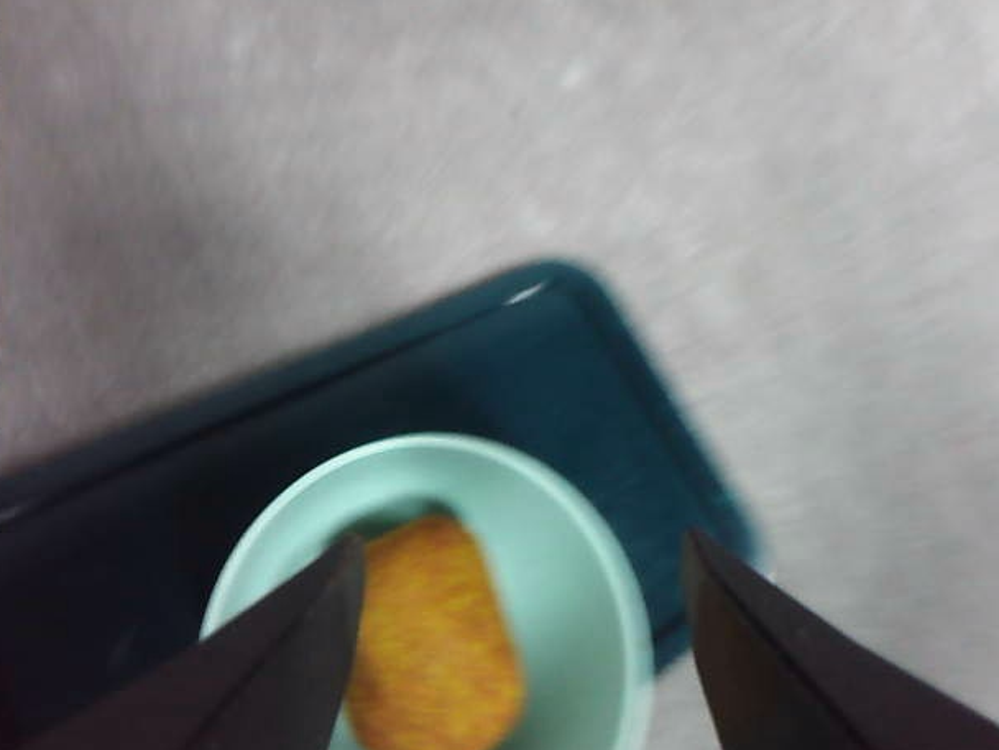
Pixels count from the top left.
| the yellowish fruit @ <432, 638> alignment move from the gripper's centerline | 2.8 cm to the left, 7.8 cm down |
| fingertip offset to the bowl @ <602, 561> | 2.2 cm to the right, 6.5 cm down, 9.2 cm forward |
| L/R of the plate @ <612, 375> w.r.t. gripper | right |
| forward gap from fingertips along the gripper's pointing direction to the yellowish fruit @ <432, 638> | 7.3 cm |
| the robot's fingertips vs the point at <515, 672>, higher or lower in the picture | higher |
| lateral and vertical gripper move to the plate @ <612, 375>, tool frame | 3.5 cm to the right, 3.9 cm down |
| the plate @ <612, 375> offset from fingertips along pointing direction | 18.9 cm |
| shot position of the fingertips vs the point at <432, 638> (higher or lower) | higher |
